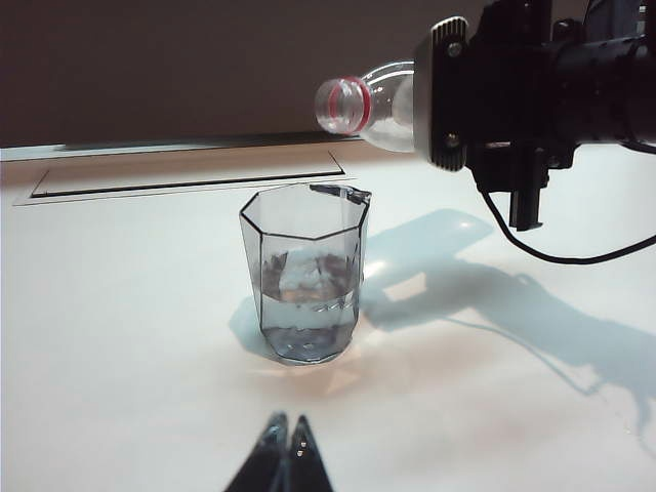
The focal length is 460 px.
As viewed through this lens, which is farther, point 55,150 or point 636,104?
point 55,150

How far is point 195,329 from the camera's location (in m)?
0.354

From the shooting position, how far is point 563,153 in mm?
288

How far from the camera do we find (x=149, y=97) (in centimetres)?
64.7

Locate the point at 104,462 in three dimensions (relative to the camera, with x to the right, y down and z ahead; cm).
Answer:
(-12.8, 11.9, 25.7)

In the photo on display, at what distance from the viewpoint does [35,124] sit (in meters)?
0.635

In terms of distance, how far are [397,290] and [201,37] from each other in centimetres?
44.8

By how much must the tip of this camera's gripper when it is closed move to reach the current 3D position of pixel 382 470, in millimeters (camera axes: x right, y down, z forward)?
(34, 84, 160)

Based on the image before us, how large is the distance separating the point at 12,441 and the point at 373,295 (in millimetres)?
262

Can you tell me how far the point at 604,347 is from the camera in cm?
34.2

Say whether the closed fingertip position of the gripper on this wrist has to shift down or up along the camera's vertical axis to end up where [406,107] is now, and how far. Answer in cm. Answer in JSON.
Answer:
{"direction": "up", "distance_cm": 12.4}

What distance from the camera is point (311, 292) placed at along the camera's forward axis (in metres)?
0.291

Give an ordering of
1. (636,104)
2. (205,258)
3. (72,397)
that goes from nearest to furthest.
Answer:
1. (636,104)
2. (72,397)
3. (205,258)

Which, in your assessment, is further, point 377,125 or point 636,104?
point 377,125

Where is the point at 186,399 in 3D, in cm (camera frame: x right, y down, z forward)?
(-9.6, 9.7, 29.7)

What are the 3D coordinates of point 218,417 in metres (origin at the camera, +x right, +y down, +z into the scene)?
(-0.072, 0.104, 0.285)

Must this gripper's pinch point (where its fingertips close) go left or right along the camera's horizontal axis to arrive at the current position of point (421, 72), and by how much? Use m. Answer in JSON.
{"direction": "right", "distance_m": 0.057}

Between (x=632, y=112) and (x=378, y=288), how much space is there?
0.226 meters

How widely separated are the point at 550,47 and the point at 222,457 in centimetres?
29.6

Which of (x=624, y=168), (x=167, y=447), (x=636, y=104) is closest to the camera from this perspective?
(x=636, y=104)

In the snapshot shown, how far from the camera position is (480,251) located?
458 millimetres

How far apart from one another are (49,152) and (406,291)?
22.55 inches

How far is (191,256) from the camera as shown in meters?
0.445

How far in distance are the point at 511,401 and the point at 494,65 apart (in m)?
0.204

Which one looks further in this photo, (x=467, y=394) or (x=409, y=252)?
(x=409, y=252)

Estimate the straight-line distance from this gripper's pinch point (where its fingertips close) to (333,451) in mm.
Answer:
187

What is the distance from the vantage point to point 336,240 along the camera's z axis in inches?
10.70
